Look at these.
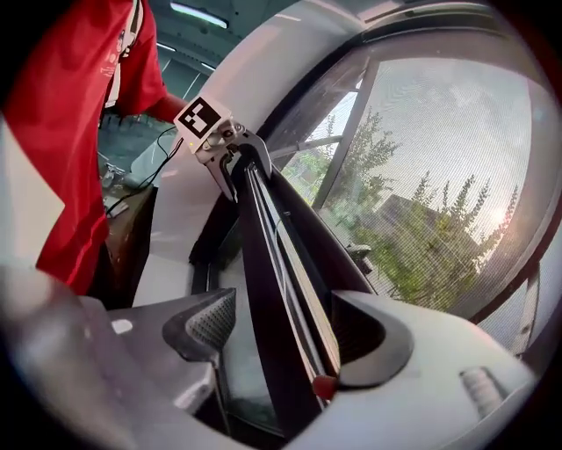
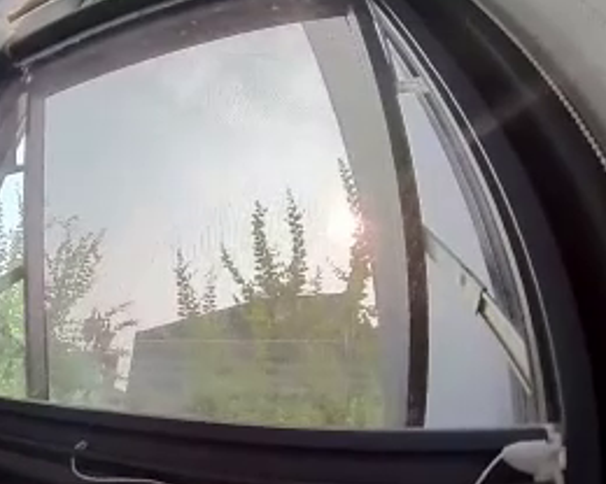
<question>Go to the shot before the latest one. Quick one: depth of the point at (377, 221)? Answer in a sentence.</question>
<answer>Along the camera's viewing axis, the point at (377, 221) is 37.9 centimetres out.</answer>
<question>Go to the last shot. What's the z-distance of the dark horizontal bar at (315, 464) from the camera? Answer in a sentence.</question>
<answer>The camera is separated from the dark horizontal bar at (315, 464) by 18.4 centimetres.</answer>
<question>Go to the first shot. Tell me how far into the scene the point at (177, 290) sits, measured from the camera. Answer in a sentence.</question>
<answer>In camera coordinates, the point at (177, 290) has a depth of 59.5 centimetres.</answer>
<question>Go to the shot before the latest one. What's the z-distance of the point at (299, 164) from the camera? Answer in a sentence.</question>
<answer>The point at (299, 164) appears at a camera distance of 51.5 centimetres.</answer>
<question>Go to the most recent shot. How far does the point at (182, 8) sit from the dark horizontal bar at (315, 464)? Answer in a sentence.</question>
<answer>Between the dark horizontal bar at (315, 464) and the point at (182, 8), the distance is 70.8 centimetres.</answer>
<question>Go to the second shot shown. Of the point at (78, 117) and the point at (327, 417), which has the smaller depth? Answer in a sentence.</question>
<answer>Weighing the point at (78, 117) against the point at (327, 417) for camera distance, the nearer is the point at (327, 417).</answer>
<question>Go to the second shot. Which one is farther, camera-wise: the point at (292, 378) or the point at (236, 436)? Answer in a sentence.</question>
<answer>Seen from the camera, of the point at (292, 378) and the point at (236, 436) the further one is the point at (292, 378).</answer>
